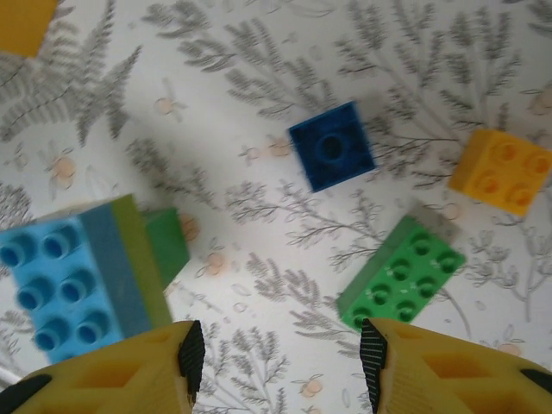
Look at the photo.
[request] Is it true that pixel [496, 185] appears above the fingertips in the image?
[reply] Yes.
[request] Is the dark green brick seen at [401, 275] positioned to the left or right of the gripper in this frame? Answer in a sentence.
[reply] To bring the tool in line with the dark green brick seen at [401, 275], nudge it right.
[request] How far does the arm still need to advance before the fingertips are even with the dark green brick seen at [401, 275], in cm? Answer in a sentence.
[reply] To be level with the dark green brick seen at [401, 275], the gripper must still advance 6.5 cm.
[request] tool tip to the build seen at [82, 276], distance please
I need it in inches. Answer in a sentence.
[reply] The build seen at [82, 276] sits 2.8 in from the gripper's fingertips.
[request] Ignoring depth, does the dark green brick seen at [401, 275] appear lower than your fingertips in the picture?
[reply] No.
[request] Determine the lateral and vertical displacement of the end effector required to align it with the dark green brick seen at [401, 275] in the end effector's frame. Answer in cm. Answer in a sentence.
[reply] To center the dark green brick seen at [401, 275] on the tool axis, the gripper moves 5.9 cm to the right and 2.8 cm down.
